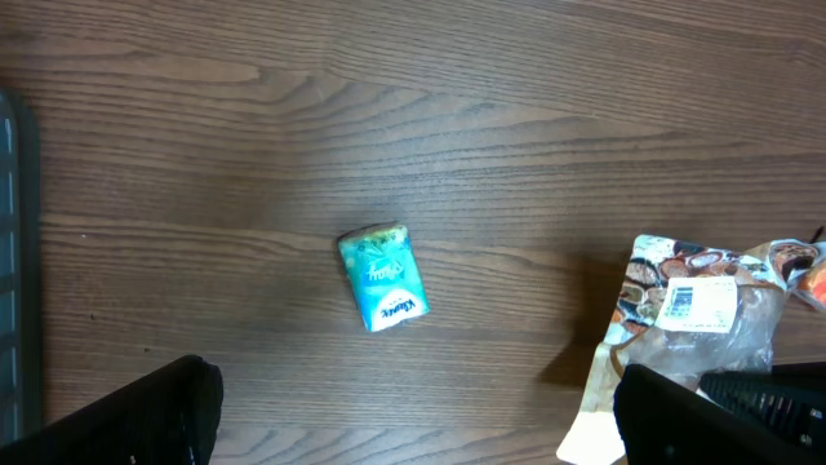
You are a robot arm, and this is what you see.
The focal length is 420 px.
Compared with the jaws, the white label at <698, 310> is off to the right.
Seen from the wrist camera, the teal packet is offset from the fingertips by 1.1 inches left.
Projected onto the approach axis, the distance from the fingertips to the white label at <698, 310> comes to 5.8 inches.
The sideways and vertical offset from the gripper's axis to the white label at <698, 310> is 7.2 inches right and 3.5 inches down.
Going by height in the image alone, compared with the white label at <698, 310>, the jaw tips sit lower.
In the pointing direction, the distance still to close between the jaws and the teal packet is 7.9 inches.
